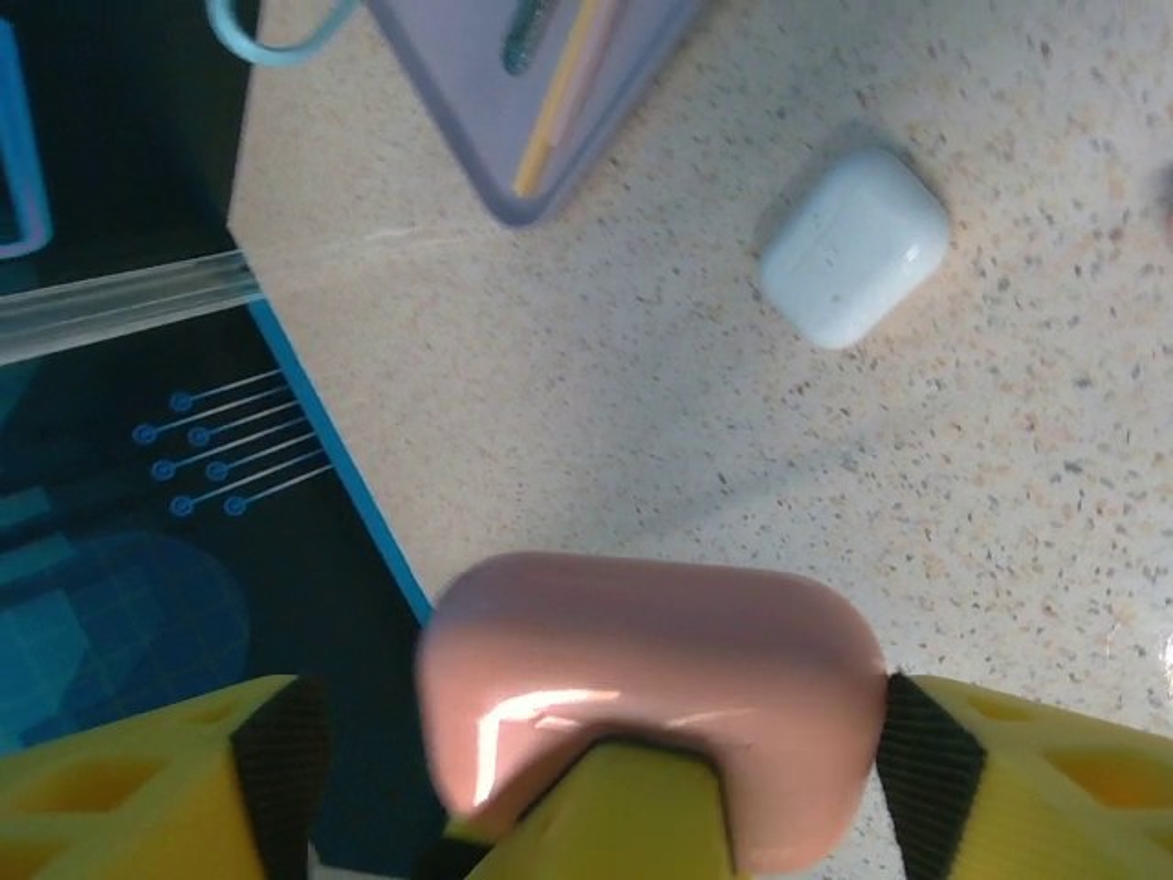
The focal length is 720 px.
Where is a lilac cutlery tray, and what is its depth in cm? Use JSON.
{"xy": [532, 92], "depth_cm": 30.8}
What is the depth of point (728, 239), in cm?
26.9
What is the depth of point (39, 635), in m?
0.552
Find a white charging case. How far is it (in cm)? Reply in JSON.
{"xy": [856, 244], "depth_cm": 21.3}
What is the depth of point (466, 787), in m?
0.093
